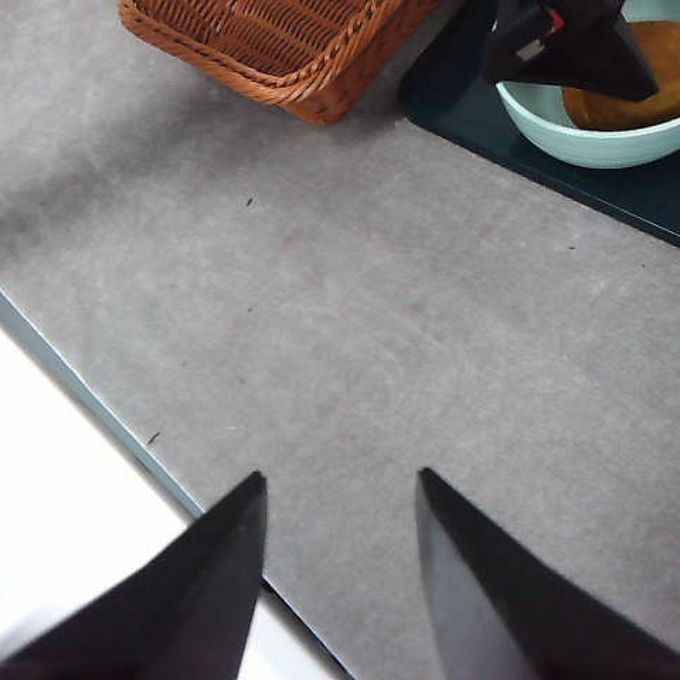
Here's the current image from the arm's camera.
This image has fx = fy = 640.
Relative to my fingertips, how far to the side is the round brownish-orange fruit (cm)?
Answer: 15.5 cm right.
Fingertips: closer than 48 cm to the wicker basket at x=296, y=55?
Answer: Yes
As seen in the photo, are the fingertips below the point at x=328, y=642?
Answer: No.
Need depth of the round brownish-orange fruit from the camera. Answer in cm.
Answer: Estimated at 29.3 cm.
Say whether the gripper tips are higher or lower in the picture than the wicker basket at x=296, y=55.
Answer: The gripper tips are lower in the picture.
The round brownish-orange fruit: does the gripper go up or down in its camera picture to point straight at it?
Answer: Up in the wrist-cam view.
